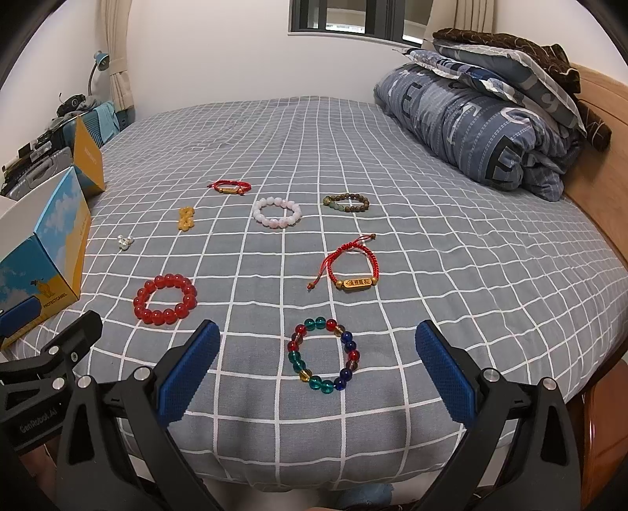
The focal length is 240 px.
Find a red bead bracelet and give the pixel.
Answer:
(165, 300)

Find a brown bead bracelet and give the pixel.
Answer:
(346, 204)

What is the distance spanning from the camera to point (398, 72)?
81.7cm

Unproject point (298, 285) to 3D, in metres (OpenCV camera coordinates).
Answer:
(-0.023, 0.030, 0.243)

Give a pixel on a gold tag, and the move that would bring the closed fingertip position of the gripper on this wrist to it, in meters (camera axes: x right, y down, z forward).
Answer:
[358, 283], offset (0.036, -0.008, 0.110)

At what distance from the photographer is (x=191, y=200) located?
360mm

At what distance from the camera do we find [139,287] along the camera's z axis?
0.725 ft

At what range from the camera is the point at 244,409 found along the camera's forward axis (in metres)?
0.146

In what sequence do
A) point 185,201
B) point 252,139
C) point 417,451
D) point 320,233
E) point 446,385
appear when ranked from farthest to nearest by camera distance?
point 252,139, point 185,201, point 320,233, point 417,451, point 446,385

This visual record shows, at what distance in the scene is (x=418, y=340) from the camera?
0.108 meters

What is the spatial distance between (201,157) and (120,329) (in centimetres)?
52.9

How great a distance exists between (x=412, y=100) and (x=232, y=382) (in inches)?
36.96

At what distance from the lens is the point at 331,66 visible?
0.943 meters

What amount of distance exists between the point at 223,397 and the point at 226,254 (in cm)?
16.6

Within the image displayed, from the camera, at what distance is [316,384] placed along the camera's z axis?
0.537 ft

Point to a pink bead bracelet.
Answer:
(277,212)

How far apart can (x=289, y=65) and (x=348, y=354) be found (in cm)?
128.8

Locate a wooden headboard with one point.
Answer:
(597, 173)

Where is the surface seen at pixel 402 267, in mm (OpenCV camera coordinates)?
(94, 14, 269)

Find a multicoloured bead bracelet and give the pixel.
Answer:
(323,355)

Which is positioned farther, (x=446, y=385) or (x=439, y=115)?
(x=439, y=115)

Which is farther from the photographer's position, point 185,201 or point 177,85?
point 177,85

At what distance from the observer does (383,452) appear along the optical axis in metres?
0.126
